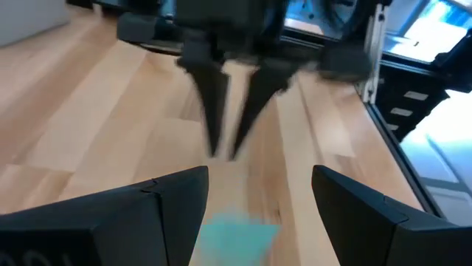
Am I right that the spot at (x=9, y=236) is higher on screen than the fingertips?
no
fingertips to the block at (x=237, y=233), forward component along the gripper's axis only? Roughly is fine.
approximately 0.05 m
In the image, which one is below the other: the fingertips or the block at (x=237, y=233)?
the block at (x=237, y=233)
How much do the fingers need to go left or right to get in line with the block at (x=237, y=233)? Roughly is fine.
0.01 m left
